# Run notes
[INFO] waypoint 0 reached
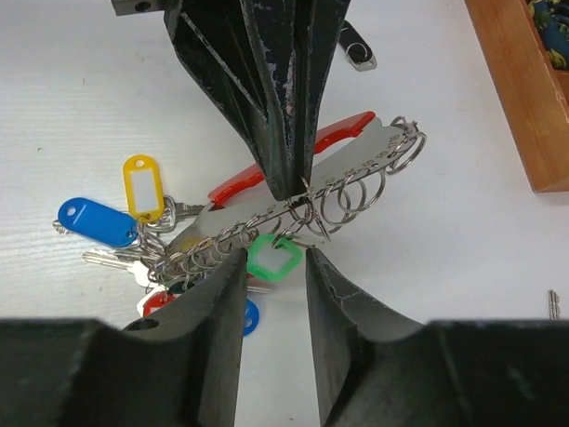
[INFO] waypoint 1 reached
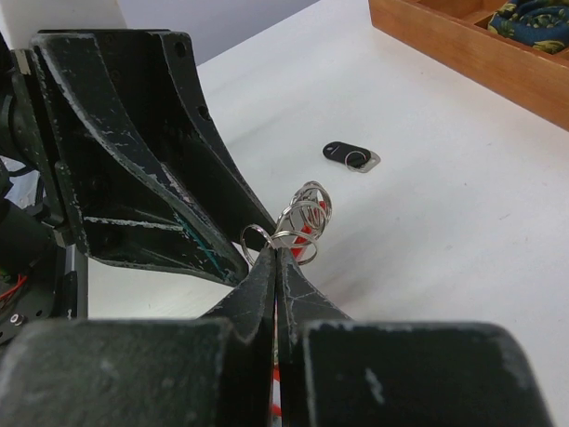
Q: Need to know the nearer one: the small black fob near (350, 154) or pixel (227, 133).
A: small black fob near (350, 154)
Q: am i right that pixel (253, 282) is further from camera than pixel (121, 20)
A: no
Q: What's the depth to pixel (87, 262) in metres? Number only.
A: 0.361
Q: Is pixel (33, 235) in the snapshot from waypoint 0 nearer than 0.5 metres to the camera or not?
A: yes
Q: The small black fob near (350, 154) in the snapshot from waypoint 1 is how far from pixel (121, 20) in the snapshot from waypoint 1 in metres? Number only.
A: 0.209
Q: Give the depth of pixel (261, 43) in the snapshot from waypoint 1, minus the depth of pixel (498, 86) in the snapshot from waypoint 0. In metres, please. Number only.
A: 0.207
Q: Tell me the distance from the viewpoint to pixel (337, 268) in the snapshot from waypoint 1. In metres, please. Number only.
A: 0.264
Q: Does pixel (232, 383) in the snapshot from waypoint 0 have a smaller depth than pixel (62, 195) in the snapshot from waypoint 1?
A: yes
